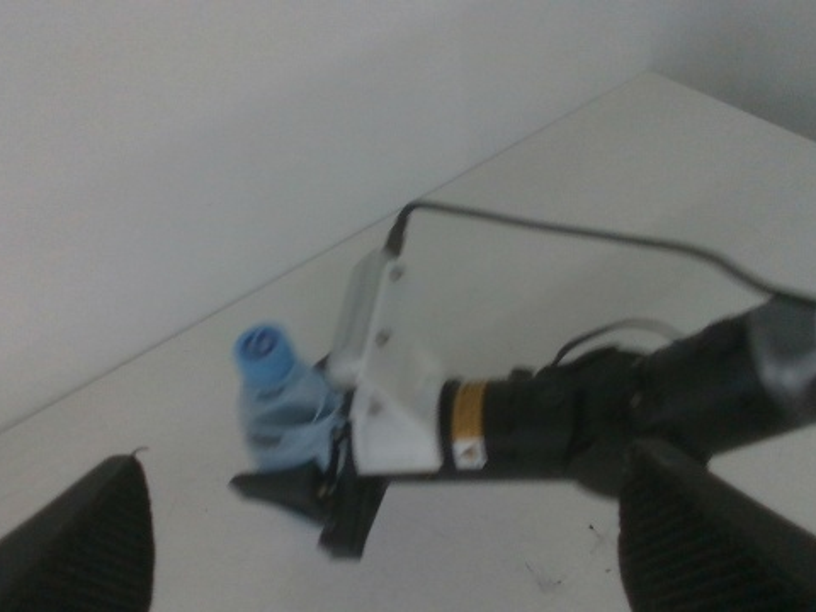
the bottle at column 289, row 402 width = 5.8 centimetres
